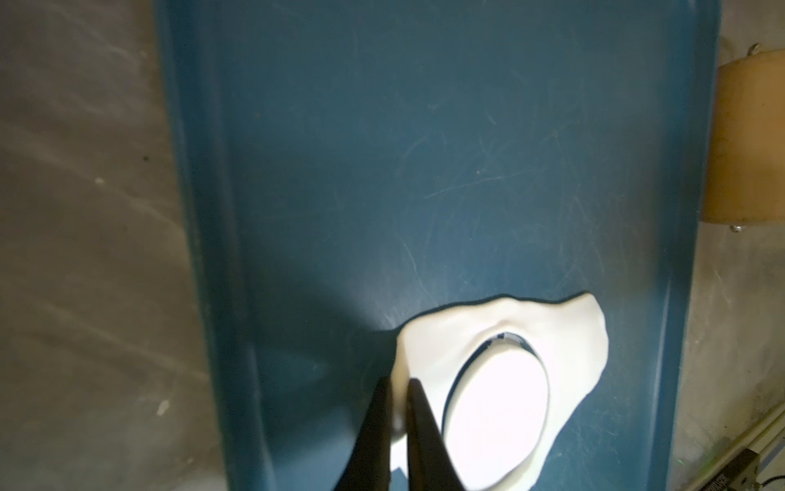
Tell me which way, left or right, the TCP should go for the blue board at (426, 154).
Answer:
right
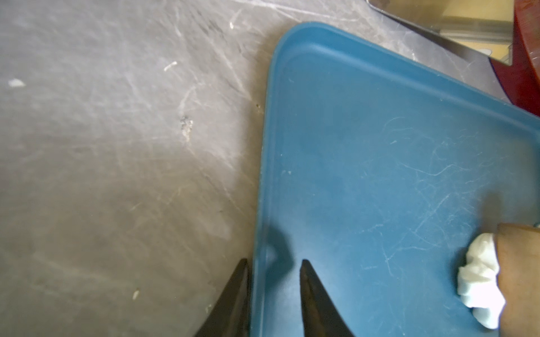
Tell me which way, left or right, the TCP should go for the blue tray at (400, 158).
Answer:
right
